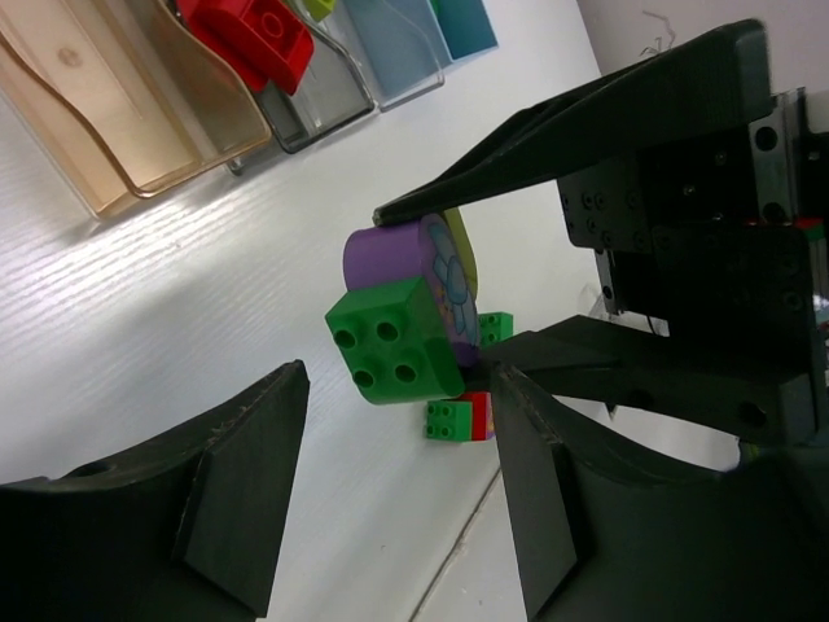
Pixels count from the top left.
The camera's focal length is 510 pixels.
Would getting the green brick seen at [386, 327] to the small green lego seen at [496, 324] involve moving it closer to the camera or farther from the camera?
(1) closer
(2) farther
(2)

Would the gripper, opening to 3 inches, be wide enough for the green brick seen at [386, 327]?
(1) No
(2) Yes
(2)

